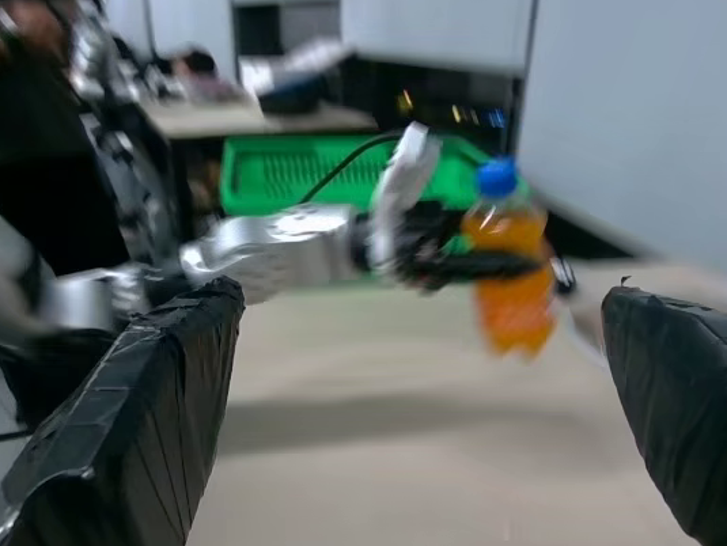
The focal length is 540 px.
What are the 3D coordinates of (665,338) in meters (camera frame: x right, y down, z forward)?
(0.045, 0.010, 0.080)

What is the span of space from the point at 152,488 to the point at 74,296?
1.365 ft

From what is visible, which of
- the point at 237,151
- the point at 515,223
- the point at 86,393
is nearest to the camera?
the point at 86,393

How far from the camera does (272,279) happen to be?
1.421 feet

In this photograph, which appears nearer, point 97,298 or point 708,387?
point 708,387

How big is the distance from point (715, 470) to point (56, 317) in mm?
449

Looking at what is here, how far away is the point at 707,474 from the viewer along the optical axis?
0.232ft

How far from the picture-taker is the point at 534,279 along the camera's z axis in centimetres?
40.5

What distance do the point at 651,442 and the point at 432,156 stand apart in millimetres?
352

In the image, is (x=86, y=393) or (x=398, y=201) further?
(x=398, y=201)

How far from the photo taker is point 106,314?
427 millimetres

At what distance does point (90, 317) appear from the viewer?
0.42 m

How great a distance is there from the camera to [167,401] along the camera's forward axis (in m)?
0.07

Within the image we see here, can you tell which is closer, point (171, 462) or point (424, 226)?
point (171, 462)

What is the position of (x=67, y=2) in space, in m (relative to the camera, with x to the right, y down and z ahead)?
(-0.556, -0.510, 0.984)

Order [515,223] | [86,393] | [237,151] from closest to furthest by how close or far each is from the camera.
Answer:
[86,393], [515,223], [237,151]

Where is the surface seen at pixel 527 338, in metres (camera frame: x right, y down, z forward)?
(0.130, 0.052, 0.424)

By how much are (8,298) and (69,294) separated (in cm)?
4.6

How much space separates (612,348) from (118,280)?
1.386ft

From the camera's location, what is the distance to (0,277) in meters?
0.38

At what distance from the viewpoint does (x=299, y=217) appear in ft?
1.45

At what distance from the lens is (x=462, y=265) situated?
40.1 cm

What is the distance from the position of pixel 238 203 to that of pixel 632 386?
0.59m
